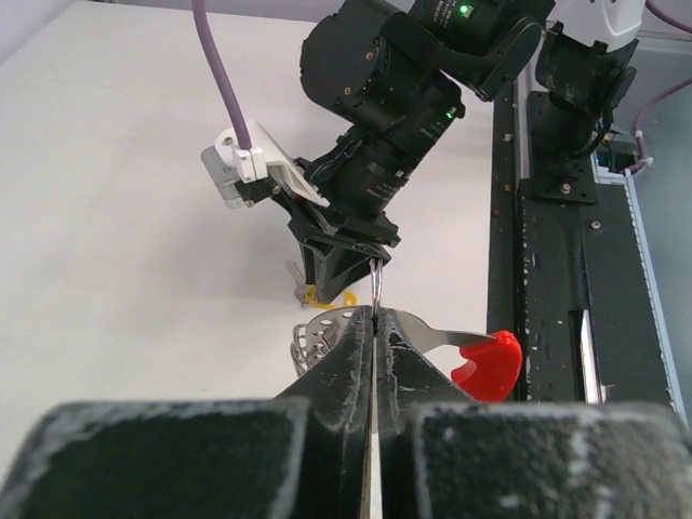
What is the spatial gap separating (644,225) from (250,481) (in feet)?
1.809

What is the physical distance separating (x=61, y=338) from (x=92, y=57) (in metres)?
0.473

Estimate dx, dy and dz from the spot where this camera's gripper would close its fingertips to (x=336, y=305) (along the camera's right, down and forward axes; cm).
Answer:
(-1.8, 2.4, 28.5)

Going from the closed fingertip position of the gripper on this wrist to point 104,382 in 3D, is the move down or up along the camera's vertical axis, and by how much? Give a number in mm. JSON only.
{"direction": "down", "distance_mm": 85}

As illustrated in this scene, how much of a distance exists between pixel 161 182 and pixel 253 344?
244mm

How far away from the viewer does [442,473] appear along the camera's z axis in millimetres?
31

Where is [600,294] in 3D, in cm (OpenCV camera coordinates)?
(24.3, 3.3, 42.4)

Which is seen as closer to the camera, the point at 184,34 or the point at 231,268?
the point at 231,268

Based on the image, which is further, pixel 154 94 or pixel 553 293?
pixel 154 94

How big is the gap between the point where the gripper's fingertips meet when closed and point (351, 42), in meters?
0.175

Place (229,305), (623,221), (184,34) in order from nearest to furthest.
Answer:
(229,305) → (623,221) → (184,34)

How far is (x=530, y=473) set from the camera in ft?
0.099

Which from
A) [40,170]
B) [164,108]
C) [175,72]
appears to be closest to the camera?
[40,170]

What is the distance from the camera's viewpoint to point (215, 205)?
0.519 meters

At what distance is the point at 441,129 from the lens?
317mm

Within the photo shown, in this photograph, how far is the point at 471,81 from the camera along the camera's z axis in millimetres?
291

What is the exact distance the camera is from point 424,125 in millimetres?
309

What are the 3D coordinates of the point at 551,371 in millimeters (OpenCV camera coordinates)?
(177, 96, 385)

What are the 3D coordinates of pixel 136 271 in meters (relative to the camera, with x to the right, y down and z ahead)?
(-0.204, 0.012, 0.471)

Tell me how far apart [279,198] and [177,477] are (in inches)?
12.52

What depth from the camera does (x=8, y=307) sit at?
453 mm

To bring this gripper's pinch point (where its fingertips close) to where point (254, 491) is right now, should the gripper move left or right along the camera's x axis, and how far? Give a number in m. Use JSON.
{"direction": "left", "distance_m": 0.016}

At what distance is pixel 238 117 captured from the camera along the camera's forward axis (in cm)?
29.7

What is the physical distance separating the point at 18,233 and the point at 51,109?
214mm

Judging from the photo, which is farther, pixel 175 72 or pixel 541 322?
pixel 175 72

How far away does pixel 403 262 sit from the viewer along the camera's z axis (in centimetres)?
46.3

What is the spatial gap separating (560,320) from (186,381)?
1.098ft
